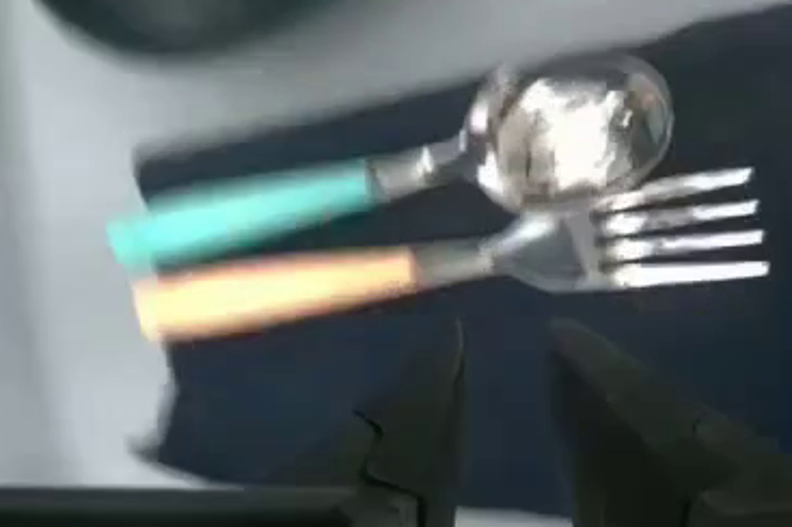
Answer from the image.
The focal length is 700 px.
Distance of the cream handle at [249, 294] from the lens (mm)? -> 214 millimetres
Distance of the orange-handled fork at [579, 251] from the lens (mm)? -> 168 millimetres
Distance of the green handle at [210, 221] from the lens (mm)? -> 221 millimetres
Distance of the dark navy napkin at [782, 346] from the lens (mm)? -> 146 millimetres
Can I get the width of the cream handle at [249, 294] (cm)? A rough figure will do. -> 2 centimetres
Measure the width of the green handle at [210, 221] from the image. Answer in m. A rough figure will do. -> 0.02 metres
